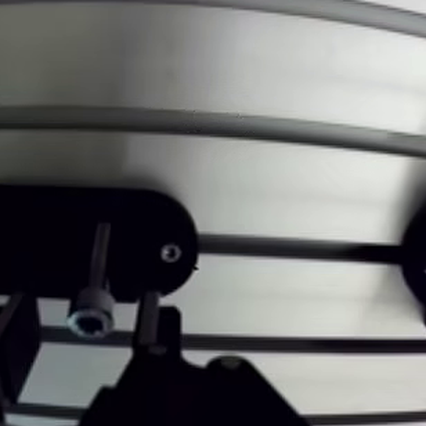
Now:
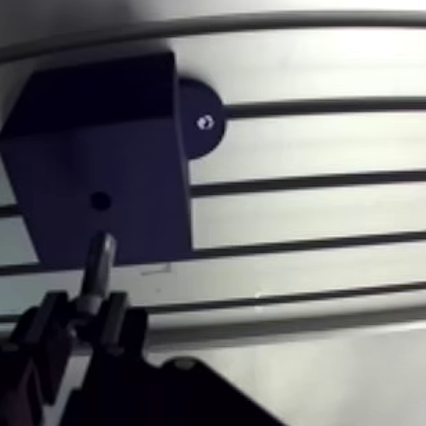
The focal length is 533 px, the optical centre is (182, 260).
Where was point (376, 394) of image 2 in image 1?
out of view
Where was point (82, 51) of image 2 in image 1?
out of view
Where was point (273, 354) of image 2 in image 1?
out of view
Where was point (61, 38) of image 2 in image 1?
out of view
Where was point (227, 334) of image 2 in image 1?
out of view
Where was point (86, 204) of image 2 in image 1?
out of view
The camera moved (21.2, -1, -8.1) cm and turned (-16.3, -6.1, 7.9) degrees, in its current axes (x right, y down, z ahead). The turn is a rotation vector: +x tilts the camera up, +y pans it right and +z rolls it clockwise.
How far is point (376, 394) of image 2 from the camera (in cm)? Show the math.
In image 1: out of view, so can't triangulate
Depth by eye ≈ 44.7 cm
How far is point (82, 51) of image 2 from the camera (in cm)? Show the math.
In image 1: out of view, so can't triangulate
Depth by eye ≈ 24.9 cm
